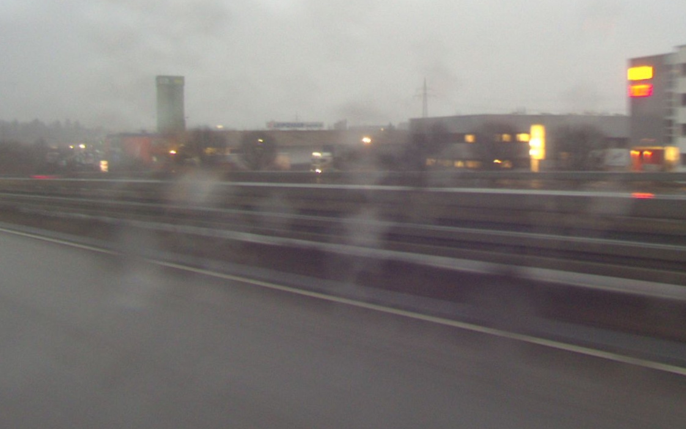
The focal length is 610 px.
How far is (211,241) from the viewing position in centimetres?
1083

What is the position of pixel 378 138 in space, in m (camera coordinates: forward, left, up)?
(41.94, -2.54, 5.14)

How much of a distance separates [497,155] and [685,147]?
87.8 ft

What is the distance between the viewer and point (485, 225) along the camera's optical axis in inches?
287

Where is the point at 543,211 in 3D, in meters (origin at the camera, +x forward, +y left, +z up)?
(6.21, -2.09, 0.03)

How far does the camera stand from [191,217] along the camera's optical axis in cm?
1079

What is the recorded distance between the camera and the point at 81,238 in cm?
1292

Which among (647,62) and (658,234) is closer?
(658,234)

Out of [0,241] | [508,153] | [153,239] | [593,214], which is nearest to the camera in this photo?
[593,214]

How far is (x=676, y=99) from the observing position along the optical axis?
213ft

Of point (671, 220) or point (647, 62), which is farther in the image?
point (647, 62)

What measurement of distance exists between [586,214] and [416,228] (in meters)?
1.98

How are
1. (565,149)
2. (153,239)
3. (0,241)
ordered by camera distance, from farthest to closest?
1. (565,149)
2. (0,241)
3. (153,239)

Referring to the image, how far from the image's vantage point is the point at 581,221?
5.98 m

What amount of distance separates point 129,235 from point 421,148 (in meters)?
49.3

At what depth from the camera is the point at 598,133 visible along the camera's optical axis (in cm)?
4828

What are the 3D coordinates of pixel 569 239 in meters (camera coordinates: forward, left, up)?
(5.71, -2.17, -0.23)

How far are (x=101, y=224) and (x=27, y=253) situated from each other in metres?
3.36

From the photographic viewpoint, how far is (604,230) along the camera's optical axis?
6227 millimetres

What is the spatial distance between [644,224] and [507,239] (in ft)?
4.40

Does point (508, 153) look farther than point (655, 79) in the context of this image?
No

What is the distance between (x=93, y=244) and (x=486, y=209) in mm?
8606

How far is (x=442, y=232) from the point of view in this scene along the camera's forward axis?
6.88 meters
